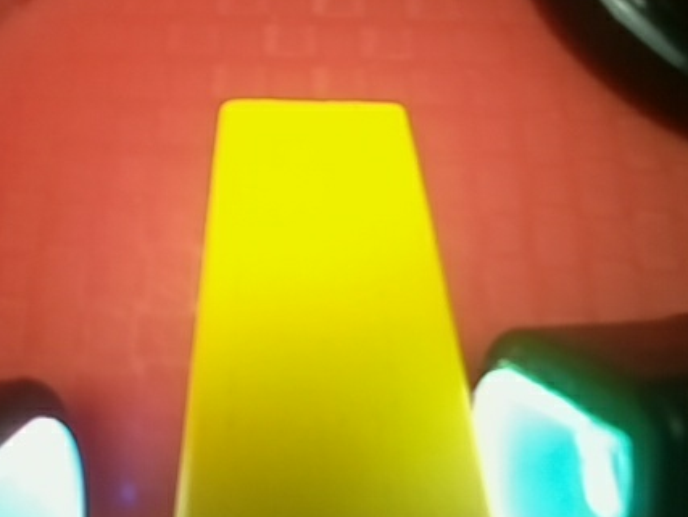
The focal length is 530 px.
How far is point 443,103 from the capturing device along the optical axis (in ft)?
0.324

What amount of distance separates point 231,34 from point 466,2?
47mm

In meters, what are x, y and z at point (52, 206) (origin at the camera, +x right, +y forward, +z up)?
(-0.050, 0.086, 0.009)

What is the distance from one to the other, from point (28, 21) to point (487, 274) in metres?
0.097

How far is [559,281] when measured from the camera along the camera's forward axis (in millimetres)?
93

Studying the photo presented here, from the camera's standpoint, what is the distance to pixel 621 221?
0.098 meters

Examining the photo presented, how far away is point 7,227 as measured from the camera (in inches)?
3.30

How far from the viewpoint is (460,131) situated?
9.8cm

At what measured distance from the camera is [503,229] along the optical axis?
9.4cm

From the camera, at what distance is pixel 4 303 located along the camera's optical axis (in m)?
0.081

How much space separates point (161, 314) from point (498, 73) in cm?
7.6

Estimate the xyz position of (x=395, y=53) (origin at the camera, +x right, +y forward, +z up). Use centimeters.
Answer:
(1.0, 10.0, 3.9)

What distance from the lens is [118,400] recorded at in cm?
8.0
